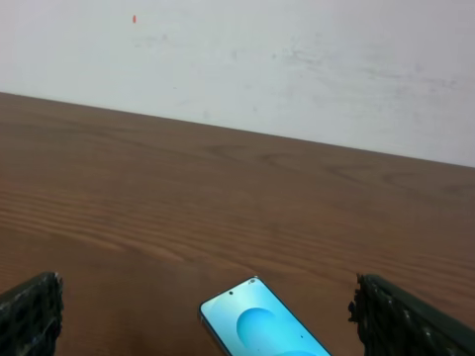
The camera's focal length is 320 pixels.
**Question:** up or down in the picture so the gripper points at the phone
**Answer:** Move down in the image.

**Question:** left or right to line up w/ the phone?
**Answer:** Pretty sure it's right.

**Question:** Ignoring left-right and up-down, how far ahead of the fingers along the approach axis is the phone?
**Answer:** Looks like 4.3 in.

